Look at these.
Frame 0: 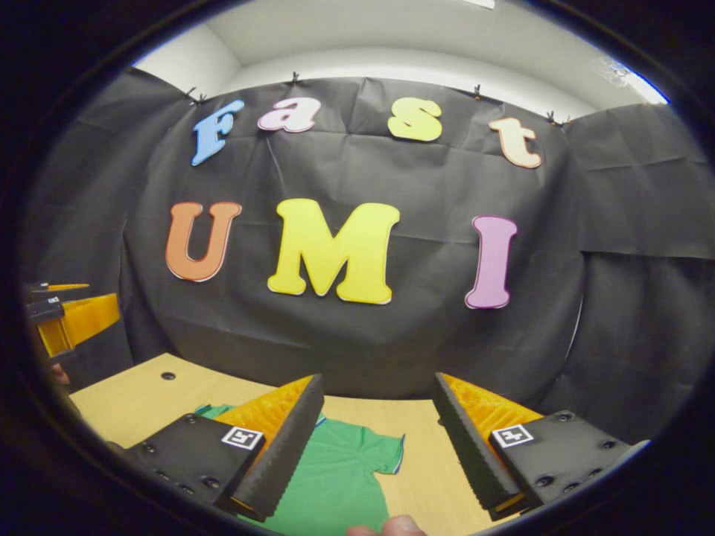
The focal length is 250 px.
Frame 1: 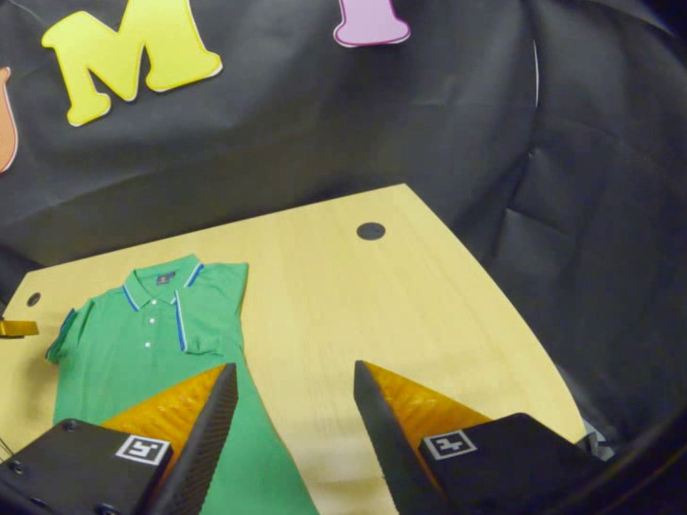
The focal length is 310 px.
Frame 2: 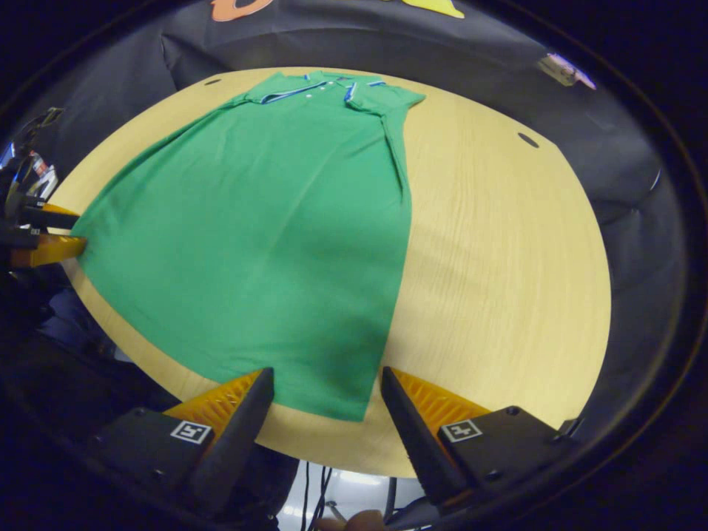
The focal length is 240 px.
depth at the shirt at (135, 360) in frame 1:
14 inches
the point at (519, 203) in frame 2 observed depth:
8 inches
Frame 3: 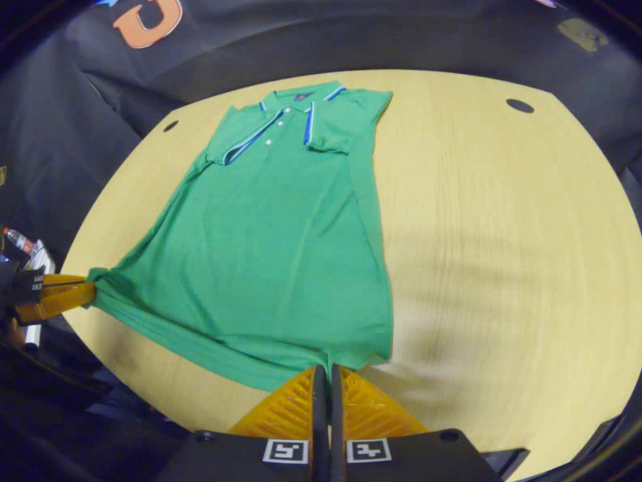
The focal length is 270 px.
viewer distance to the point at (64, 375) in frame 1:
12 inches
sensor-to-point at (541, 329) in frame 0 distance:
23 inches
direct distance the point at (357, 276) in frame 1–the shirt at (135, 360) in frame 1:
15 inches
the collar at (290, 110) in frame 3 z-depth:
16 inches
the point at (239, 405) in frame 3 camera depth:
7 inches
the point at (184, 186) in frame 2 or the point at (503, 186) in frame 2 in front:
The point at (184, 186) in frame 2
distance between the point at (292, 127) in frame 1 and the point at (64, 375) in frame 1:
27 inches
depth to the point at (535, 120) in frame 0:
24 inches
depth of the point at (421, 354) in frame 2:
6 inches
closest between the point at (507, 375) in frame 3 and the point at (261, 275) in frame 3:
The point at (507, 375) in frame 3
